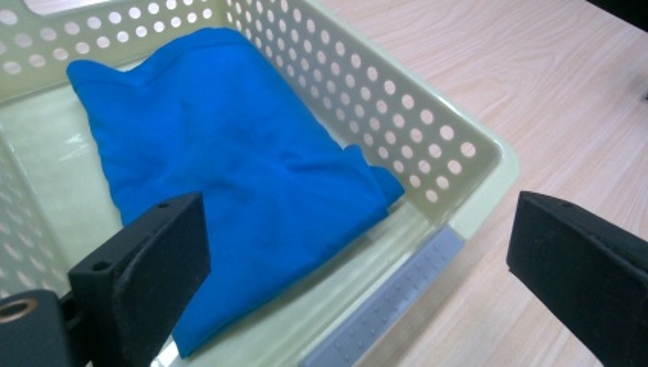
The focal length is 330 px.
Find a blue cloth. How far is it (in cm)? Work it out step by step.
Position in the image: (205, 127)
Endpoints: (122, 212), (319, 125)
Span in the image = √((319 - 122)² + (212 - 125)²) = 215 px
Real span ≈ 14.1 cm
Depth = focal length · real span / span in the image = 330 · 14.1 / 215 = 21.6 cm
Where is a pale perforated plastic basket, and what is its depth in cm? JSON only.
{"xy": [384, 112], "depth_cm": 21.6}
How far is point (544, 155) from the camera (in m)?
0.293
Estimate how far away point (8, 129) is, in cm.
22.5
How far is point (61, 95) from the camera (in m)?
0.247
